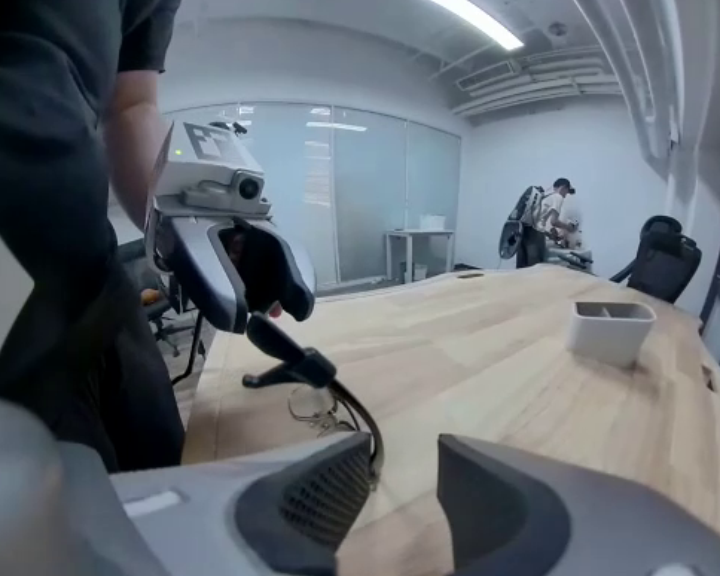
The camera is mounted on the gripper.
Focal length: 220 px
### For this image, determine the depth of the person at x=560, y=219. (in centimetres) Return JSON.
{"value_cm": 247}

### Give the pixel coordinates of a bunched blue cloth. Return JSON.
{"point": null}

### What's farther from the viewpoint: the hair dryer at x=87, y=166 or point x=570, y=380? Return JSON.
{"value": null}

